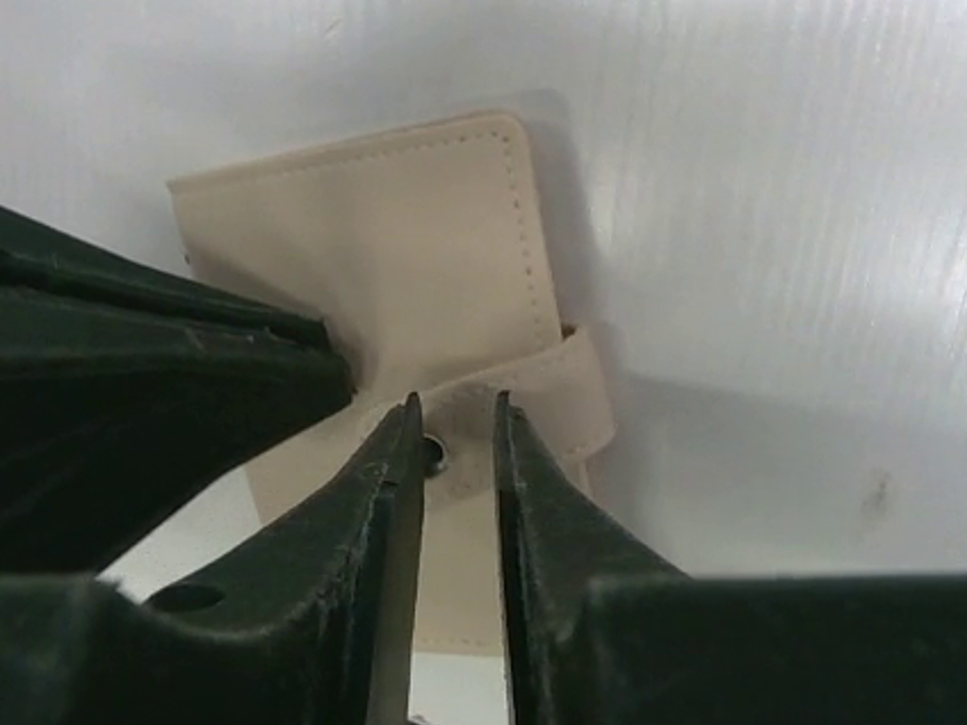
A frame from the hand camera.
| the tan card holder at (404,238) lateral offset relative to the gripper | 1.0 centimeters left. |
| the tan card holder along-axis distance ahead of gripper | 3.6 centimeters. |
